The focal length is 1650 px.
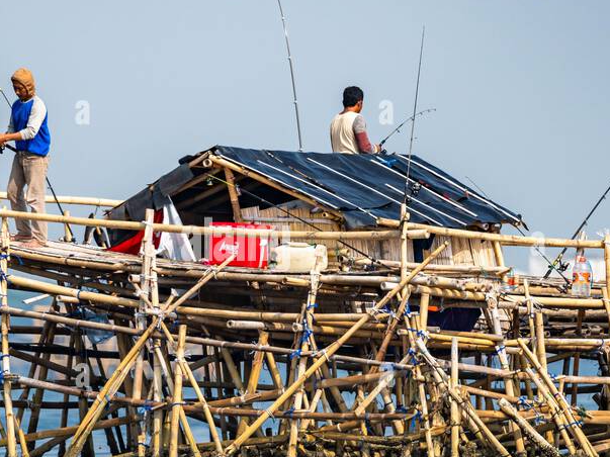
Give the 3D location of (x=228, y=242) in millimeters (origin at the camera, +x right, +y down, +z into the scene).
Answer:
(-1161, 206, 24937)

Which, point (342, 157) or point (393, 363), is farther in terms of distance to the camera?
point (342, 157)

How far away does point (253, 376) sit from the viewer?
25.0 m

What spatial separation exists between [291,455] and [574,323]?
5.78 metres

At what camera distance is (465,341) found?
2501 centimetres

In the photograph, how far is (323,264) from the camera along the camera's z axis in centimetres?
2453

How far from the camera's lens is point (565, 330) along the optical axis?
2725cm

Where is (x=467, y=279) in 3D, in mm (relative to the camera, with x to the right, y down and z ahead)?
(2548, 802, 25993)

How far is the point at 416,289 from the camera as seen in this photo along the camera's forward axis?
2445 centimetres

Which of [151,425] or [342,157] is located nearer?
[151,425]

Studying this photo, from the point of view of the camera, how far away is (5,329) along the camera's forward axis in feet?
77.7

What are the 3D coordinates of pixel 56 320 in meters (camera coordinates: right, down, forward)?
(-3.65, 1.34, 24.10)

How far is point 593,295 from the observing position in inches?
1048

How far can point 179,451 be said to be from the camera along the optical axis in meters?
26.5

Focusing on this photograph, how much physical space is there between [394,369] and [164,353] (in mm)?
3379

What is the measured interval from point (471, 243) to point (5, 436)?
821 centimetres

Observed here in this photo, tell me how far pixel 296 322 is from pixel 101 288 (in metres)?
3.00

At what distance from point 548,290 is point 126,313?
6.97 m

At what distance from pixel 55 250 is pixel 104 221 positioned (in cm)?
141

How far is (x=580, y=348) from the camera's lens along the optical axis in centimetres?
2579
